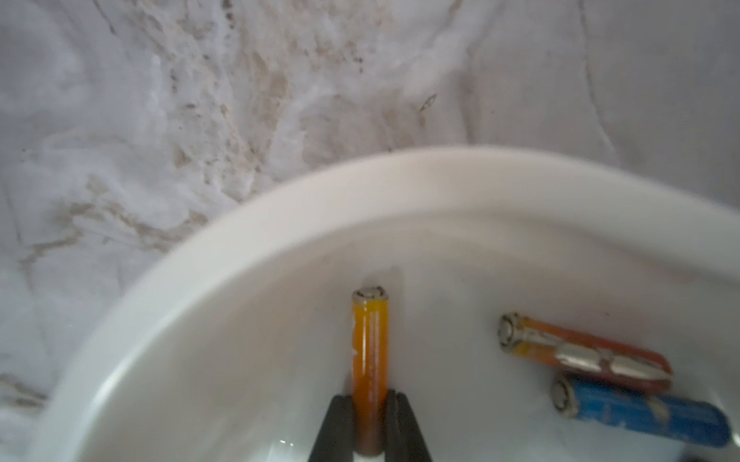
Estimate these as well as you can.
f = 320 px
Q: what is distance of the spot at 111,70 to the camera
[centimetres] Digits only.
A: 9.7
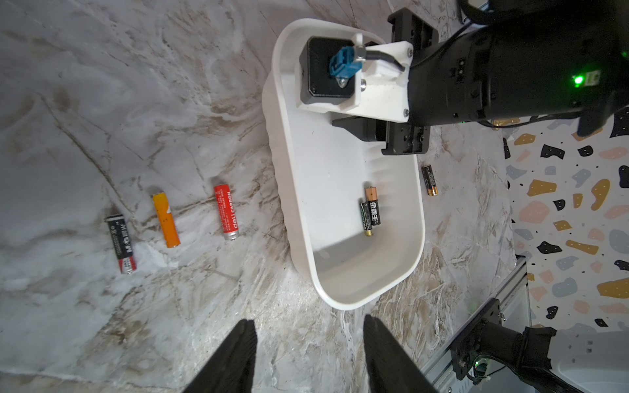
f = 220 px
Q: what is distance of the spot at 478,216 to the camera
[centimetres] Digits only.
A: 48.1
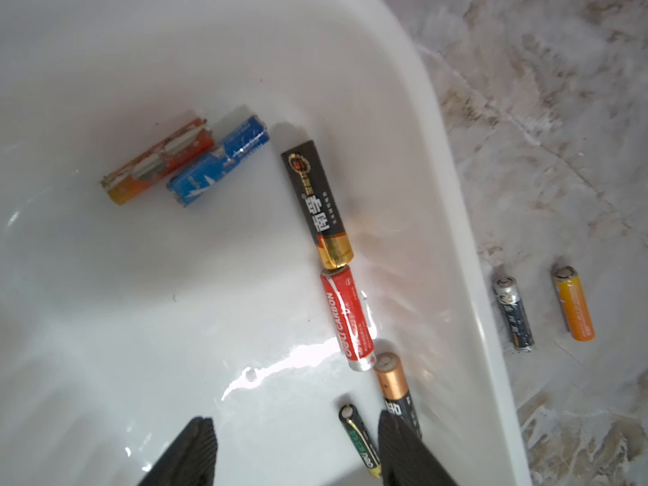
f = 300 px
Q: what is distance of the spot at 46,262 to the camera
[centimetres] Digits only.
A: 11.2
